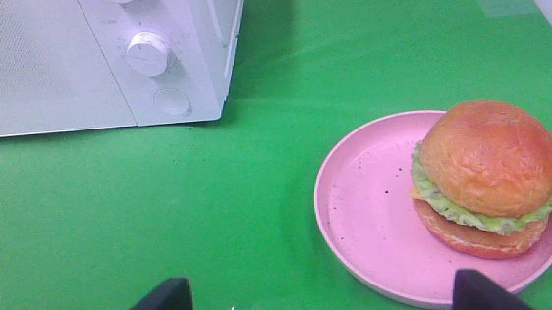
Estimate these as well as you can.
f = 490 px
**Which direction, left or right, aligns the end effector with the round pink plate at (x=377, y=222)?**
Right!

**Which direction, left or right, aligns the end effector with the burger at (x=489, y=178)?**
Right!

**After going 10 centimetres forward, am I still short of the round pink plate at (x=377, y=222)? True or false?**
true

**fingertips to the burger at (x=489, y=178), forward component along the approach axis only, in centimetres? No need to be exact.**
21 centimetres forward.

